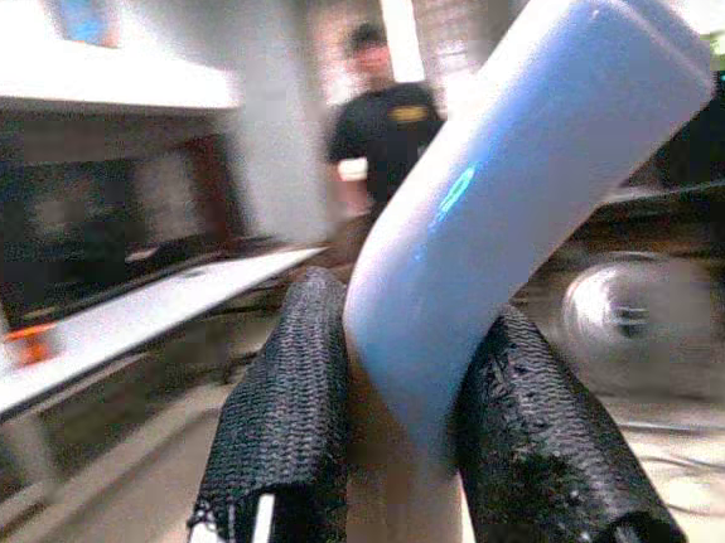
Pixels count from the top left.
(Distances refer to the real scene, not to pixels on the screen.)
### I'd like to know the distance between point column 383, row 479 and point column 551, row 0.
about 7.3 cm

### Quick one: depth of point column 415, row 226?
about 7.0 cm

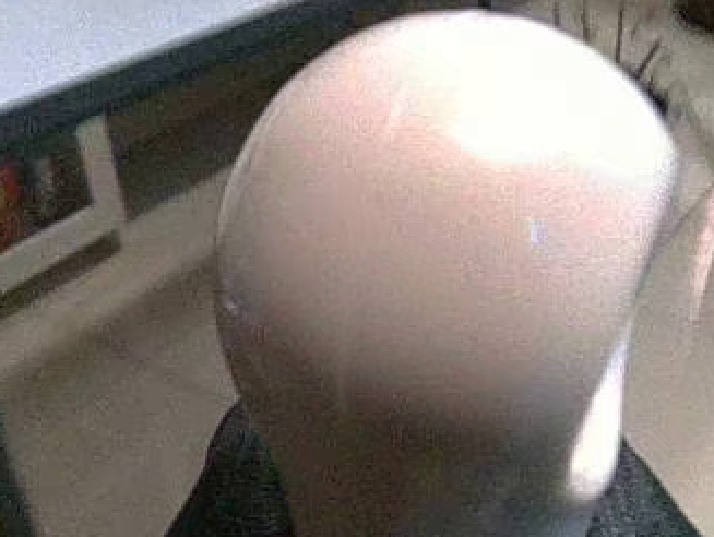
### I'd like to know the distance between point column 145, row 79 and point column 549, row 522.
about 40.2 cm

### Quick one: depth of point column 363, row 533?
about 5.5 cm

